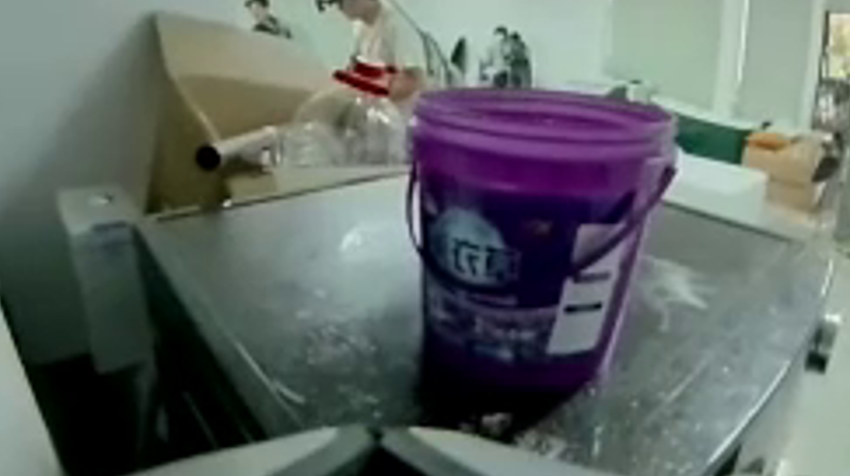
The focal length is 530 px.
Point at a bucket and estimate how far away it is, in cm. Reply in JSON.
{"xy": [536, 197], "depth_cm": 25.7}
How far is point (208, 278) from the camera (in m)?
0.427
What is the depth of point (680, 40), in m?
4.972
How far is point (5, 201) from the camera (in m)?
1.197
